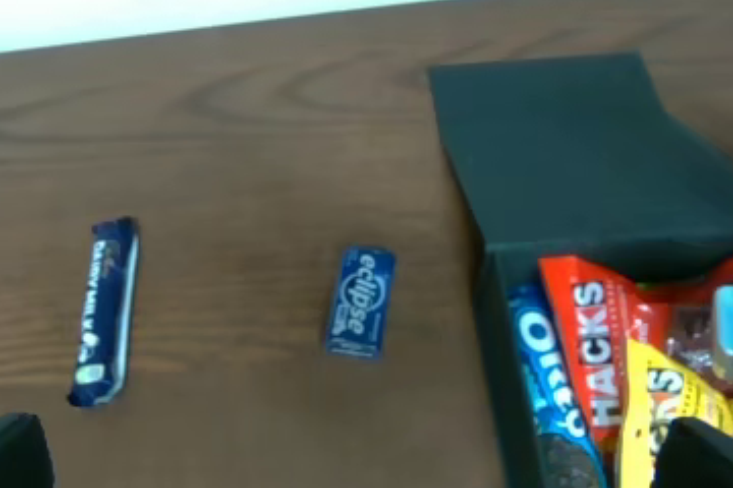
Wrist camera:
[request] Starting at the Oreo bar at pixel column 113, row 265 and applying the offset to the blue Cadbury Dairy Milk bar at pixel column 363, row 291 twice, on which side of the blue Cadbury Dairy Milk bar at pixel column 363, row 291 do you land, left or right?
[reply] Right.
[request] If this image were shown on a transparent display and viewed from its back, is the blue Cadbury Dairy Milk bar at pixel column 363, row 291 to the left or right of the Oreo bar at pixel column 113, row 265?
[reply] Left.
